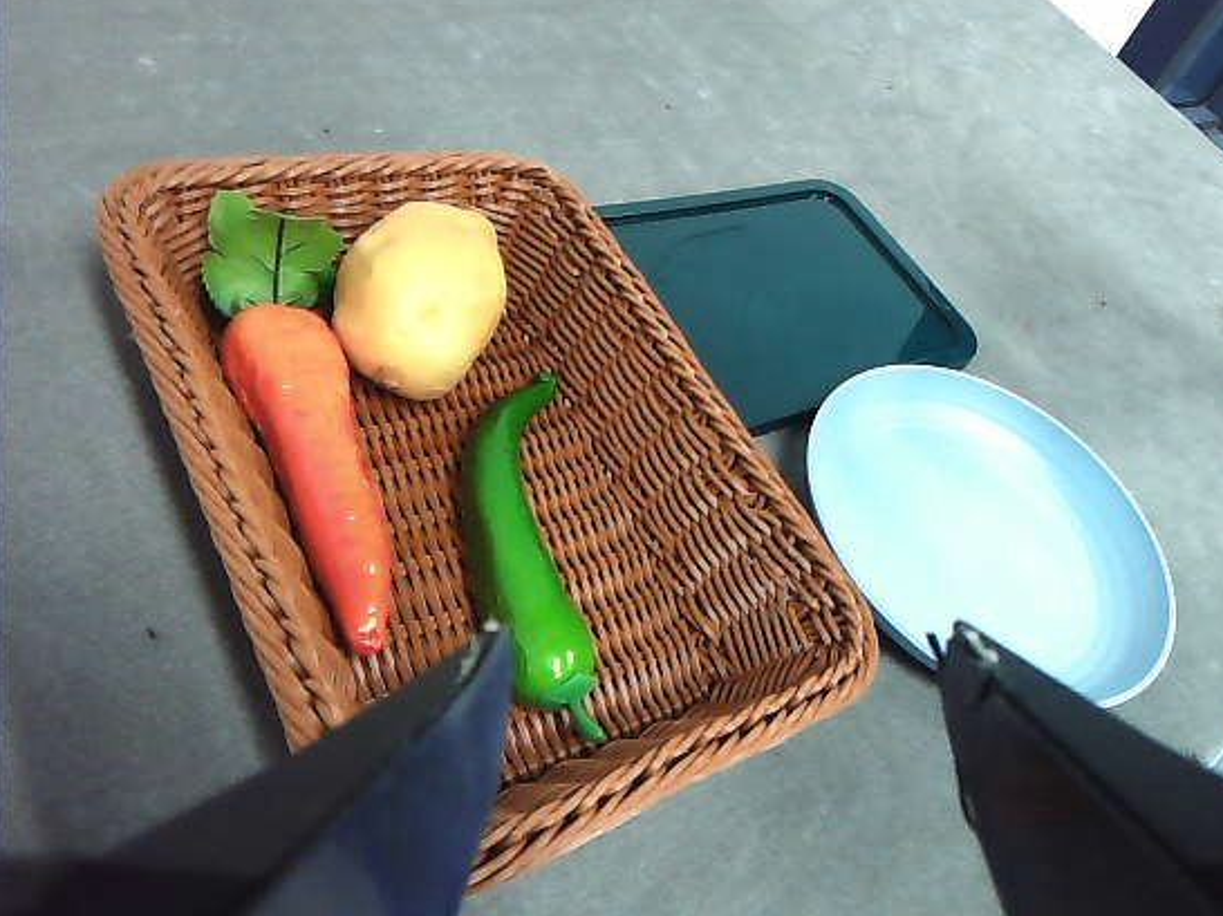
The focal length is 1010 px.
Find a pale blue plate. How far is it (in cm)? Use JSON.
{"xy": [964, 507], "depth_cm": 52.6}
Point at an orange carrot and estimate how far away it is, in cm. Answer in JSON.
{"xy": [281, 357], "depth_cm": 36.3}
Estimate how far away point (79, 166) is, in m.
0.445
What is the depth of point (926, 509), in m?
0.513
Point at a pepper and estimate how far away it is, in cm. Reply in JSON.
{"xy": [520, 592], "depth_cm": 34.6}
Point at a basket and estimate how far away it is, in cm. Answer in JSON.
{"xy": [729, 621], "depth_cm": 39.7}
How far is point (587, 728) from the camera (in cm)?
35.2
